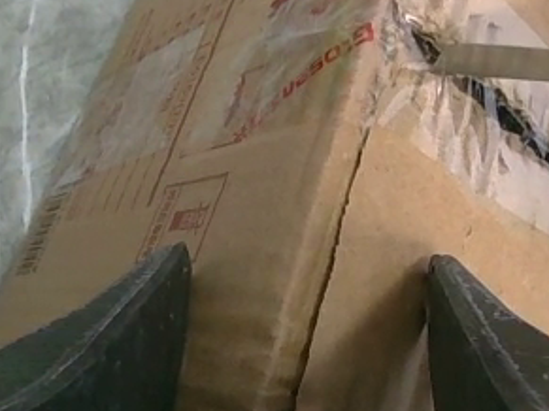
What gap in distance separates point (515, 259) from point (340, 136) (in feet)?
0.17

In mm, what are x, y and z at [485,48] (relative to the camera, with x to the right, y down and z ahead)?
(45, -33, 152)

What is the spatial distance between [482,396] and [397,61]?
0.08 m

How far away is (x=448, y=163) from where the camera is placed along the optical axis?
151 millimetres

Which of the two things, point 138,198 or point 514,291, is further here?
point 138,198

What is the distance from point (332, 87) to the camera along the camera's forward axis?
144 mm

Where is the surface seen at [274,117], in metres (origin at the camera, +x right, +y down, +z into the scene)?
(0.000, -0.019, 0.158)

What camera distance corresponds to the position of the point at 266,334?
0.423ft

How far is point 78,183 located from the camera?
0.817 ft

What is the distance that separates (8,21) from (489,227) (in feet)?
0.71

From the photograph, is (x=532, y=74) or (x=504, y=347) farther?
(x=532, y=74)

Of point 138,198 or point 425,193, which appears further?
point 138,198

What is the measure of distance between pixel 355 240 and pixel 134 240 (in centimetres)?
7.2

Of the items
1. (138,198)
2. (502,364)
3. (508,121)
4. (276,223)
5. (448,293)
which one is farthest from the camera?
(138,198)

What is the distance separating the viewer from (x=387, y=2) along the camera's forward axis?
0.15 m

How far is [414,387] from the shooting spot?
0.14 m

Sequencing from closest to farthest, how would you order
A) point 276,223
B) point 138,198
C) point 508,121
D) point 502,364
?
point 502,364 < point 276,223 < point 508,121 < point 138,198

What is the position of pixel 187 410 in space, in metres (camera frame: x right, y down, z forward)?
(-0.016, 0.037, 0.138)

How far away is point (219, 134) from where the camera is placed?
6.92 inches

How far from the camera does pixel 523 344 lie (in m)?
0.09

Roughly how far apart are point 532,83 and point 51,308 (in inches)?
5.71

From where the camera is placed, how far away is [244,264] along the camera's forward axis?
0.467 feet
